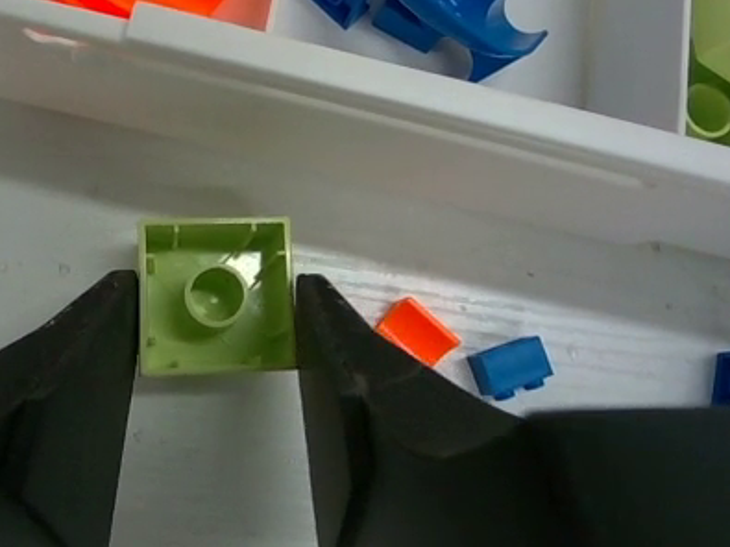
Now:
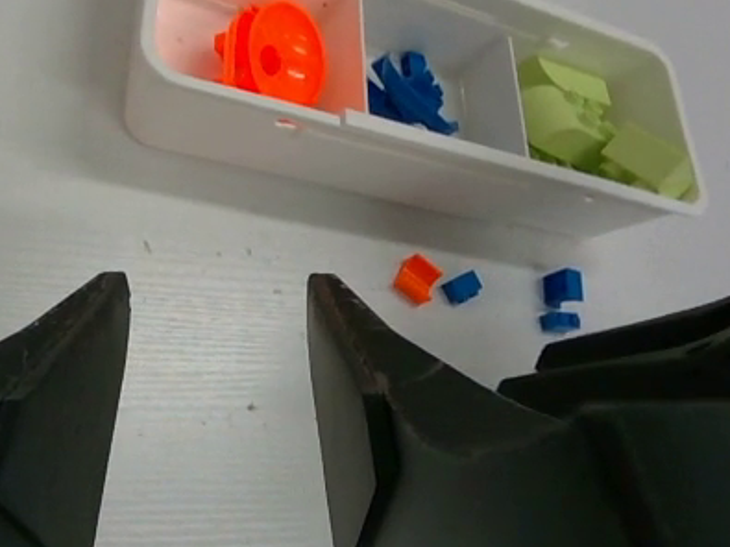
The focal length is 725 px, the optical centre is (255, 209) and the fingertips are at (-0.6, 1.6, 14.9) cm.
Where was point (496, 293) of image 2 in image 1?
[596, 385]
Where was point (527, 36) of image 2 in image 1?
out of view
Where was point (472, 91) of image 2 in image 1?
out of view
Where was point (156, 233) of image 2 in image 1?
out of view
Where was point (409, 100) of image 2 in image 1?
out of view
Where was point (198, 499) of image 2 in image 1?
out of view
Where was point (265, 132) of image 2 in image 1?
[37, 55]
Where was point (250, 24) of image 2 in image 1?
out of view
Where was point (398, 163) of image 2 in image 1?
[332, 120]
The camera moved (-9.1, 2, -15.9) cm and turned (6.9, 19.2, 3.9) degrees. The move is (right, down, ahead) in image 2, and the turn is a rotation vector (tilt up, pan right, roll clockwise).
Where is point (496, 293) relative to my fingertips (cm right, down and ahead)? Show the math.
Same point in image 1: (596, 385)
Lens distortion: small
Without the rotation = (596, 385) rotated by (-6.9, -19.2, -3.9) degrees = (350, 445)
Shift in y = 445 - 293 = 152 px
Pixels from centre = 445 - 209 = 236 px
Depth = (focal length · move down - pixels from centre · move ahead) / shift = (725 · 2 - 236 · (-15.9)) / 152 = (1450 - (-3752.4)) / 152 = 5202.4 / 152 = 34.2 cm
Right of the camera = (x - centre x) · depth / focal length = (496 - 255) · 34.2 / 725 = 11.4 cm
Down from the camera = (y - centre y) · depth / focal length = (293 - 209) · 34.2 / 725 = 4.0 cm
Offset = (right, down, depth) - fingertips = (11.4, 4.0, 34.2) - (-0.6, 1.6, 14.9) = (12.0, 2.4, 19.3) cm
Between the fingers? no
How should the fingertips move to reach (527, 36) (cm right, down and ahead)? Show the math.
Same point in image 1: out of view, so can't triangulate
Estimated depth ≈ 35.5 cm
Right of the camera ≈ 13.4 cm
Down from the camera ≈ -8.6 cm
Offset = (right, down, depth) - fingertips = (13.4, -8.6, 35.5) - (-0.6, 1.6, 14.9) = (14.0, -10.2, 20.6) cm
Between the fingers? no
